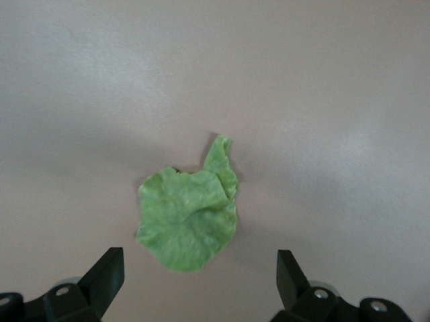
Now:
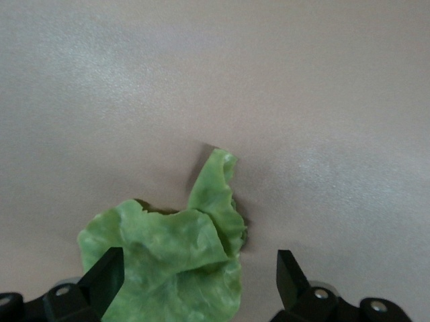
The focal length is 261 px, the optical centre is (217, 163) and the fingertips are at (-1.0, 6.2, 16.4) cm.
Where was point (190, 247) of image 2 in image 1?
[205, 193]
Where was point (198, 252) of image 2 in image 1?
[210, 196]
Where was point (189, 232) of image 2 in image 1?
[204, 184]
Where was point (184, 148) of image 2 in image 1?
[199, 135]
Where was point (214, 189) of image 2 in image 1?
[218, 158]
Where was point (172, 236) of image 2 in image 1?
[194, 187]
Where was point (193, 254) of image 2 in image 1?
[206, 197]
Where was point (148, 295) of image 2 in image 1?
[180, 224]
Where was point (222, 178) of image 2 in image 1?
[222, 152]
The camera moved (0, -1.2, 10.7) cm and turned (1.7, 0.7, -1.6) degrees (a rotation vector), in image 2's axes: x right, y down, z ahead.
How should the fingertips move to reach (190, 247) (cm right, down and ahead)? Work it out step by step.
Match in image 1: (205, 193)
Lens distortion: small
Without the rotation = (205, 193) rotated by (-1.7, -0.7, 1.6) degrees = (201, 201)
Disparity in y = 201 - 247 = -46 px
Pixels from centre = 201 - 163 = 38 px
Depth = (focal length * move down - pixels from centre * move ahead) / disparity = (261 * (-1.2) - 38 * 10.7) / (-46) = (-313.2 - 406.6) / (-46) = -719.8 / (-46) = 15.6 cm
Right of the camera = (x - centre x) * depth / focal length = (190 - 217) * 15.6 / 261 = -1.6 cm
Down from the camera = (y - centre y) * depth / focal length = (247 - 163) * 15.6 / 261 = 5.0 cm
From the fingertips = (right, down, depth) - fingertips = (-1.6, 5.0, 15.6) - (-1.0, 6.2, 16.4) = (-0.6, -1.2, -0.8) cm
Between the fingers? maybe
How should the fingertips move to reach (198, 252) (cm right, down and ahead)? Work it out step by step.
Match in image 1: (210, 196)
Lens distortion: small
Without the rotation = (210, 196) rotated by (-1.7, -0.7, 1.6) degrees = (206, 204)
Disparity in y = 204 - 252 = -48 px
Pixels from centre = 204 - 163 = 41 px
Depth = (focal length * move down - pixels from centre * move ahead) / disparity = (261 * (-1.2) - 41 * 10.7) / (-48) = (-313.2 - 438.7) / (-48) = -751.9 / (-48) = 15.7 cm
Right of the camera = (x - centre x) * depth / focal length = (198 - 217) * 15.7 / 261 = -1.1 cm
Down from the camera = (y - centre y) * depth / focal length = (252 - 163) * 15.7 / 261 = 5.4 cm
From the fingertips = (right, down, depth) - fingertips = (-1.1, 5.4, 15.7) - (-1.0, 6.2, 16.4) = (-0.1, -0.8, -0.7) cm
Between the fingers? yes
